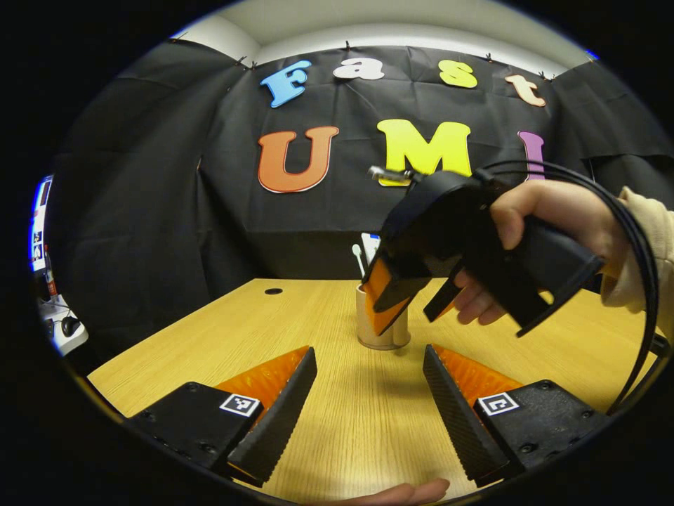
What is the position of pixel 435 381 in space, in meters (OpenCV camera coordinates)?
(0.056, 0.089, 0.104)

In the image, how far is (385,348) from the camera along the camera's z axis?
0.984 feet

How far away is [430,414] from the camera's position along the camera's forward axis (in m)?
0.155

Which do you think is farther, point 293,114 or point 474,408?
point 293,114

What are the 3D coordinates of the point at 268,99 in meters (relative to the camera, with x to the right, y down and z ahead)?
(-0.330, -0.729, 0.694)

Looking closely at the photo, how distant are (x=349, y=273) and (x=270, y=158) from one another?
21.03 inches

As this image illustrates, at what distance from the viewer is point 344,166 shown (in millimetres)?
698

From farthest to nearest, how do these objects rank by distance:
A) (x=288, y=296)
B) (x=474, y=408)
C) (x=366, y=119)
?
(x=366, y=119) → (x=288, y=296) → (x=474, y=408)

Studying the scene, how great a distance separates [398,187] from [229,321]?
2.138 feet

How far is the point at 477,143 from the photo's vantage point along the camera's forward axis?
1.987ft

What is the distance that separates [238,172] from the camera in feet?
2.236

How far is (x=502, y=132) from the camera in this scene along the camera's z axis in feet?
1.868

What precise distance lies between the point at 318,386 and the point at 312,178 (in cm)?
66.9

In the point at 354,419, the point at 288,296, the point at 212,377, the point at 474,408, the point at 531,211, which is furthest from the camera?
the point at 288,296

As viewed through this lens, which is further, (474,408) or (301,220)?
(301,220)

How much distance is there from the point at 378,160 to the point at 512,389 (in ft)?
2.506

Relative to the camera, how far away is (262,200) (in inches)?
27.77

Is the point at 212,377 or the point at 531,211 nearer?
the point at 531,211

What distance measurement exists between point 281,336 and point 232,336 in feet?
0.294

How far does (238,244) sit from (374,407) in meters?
0.697

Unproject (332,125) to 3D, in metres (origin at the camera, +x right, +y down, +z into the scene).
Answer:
(-0.038, -0.527, 0.691)

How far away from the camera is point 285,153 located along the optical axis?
2.296ft

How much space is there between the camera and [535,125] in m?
0.506
